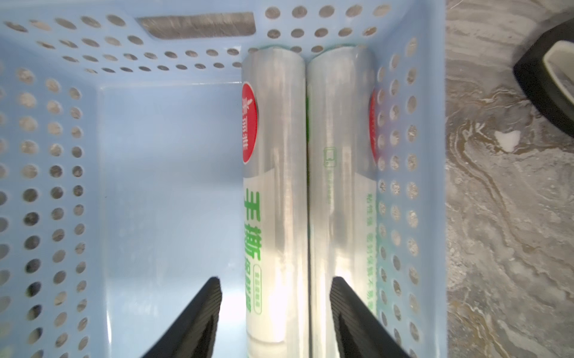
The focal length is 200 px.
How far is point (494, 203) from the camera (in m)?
0.180
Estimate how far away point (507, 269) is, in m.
0.180
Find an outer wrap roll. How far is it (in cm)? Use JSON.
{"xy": [338, 185], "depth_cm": 13.4}
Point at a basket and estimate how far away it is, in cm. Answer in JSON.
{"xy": [56, 155], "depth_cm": 15.0}
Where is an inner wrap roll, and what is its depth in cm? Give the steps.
Location: (272, 185)
Edges: (244, 203), (306, 202)
Apparent span = sqrt((306 - 244)**2 + (203 - 202)**2) = 62 px
Real span ~ 4.4 cm
Depth = focal length * real span / apparent span = 200 * 4.4 / 62 = 14.2 cm
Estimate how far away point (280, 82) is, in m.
0.135
